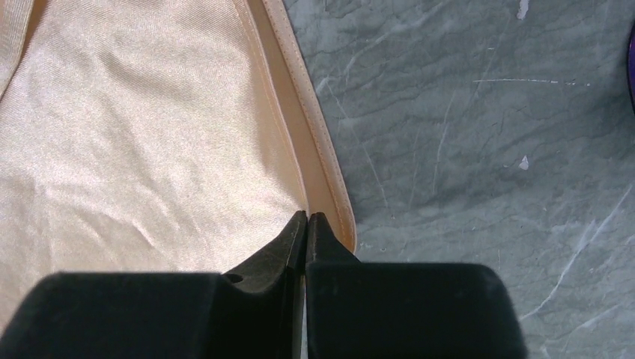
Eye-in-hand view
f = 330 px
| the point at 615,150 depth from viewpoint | 14.6 cm |
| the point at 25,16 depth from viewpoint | 14.4 cm |
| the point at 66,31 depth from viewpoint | 14.3 cm |
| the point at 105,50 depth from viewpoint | 14.4 cm |
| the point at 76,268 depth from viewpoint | 19.5 cm |
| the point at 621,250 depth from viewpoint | 16.3 cm |
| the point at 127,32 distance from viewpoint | 14.0 cm |
